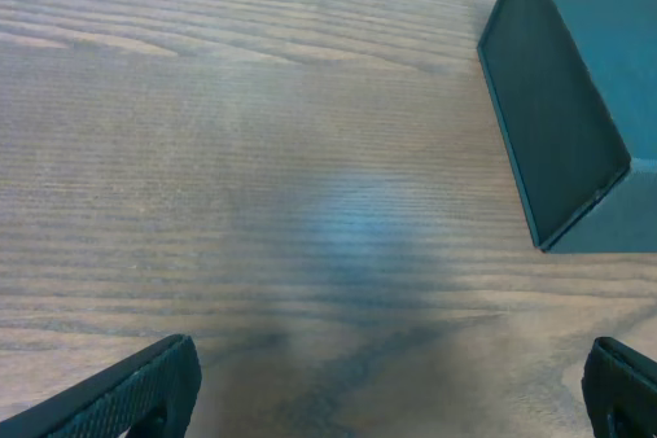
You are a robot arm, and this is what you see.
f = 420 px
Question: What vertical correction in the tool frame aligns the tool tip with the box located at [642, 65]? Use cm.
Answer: up by 4.5 centimeters

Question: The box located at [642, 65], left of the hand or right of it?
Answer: right

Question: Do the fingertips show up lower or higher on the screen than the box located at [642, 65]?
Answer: lower

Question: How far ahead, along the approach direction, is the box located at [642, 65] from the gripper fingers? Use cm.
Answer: roughly 15.2 centimeters

